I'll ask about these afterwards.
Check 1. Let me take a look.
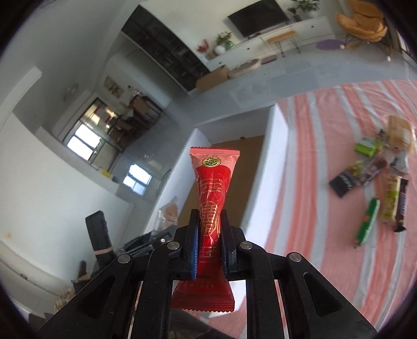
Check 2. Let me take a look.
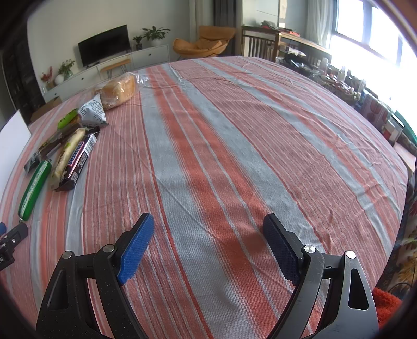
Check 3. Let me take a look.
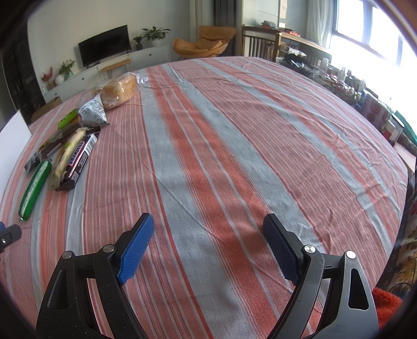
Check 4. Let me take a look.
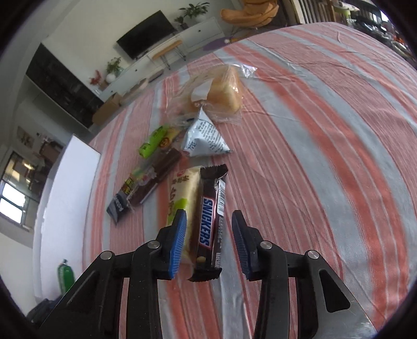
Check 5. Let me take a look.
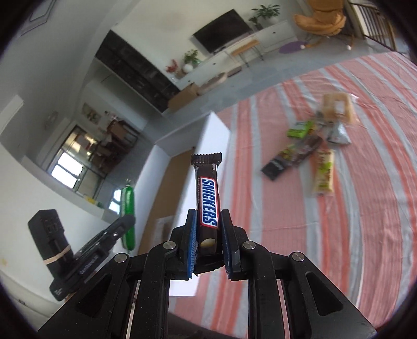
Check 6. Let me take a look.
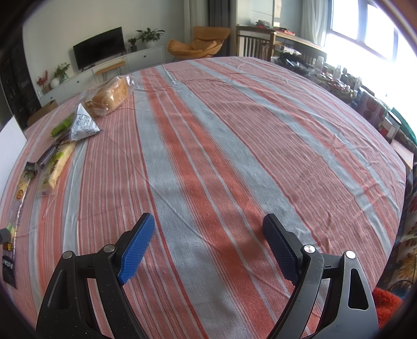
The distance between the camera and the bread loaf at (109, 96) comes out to 21.0cm.
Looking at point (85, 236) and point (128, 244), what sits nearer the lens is point (128, 244).
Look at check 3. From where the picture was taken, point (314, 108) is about 24.4cm away.
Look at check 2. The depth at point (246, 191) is 13.6cm.
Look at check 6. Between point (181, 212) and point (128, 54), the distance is 274.6cm.
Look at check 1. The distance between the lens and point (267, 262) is 6.2cm.
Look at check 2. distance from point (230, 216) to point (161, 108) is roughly 19.6cm
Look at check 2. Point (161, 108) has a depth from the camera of 23.3cm.
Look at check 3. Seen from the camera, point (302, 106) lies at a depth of 24.5cm.
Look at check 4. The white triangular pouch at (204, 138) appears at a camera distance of 15.0cm.
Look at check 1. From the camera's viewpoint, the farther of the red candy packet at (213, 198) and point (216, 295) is the red candy packet at (213, 198).
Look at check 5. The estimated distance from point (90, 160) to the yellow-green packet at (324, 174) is 533.0cm.
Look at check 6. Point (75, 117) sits 16.4cm from the camera.
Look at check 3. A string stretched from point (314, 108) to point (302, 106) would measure 3.0cm.
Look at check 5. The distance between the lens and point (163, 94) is 297.0cm.
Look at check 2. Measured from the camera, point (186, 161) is 16.0cm away.
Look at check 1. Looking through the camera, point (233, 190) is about 41.1cm away.
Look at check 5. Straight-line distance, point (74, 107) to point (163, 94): 311.4cm.
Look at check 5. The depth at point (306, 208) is 23.5cm.
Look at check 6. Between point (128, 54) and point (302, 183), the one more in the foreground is point (302, 183).
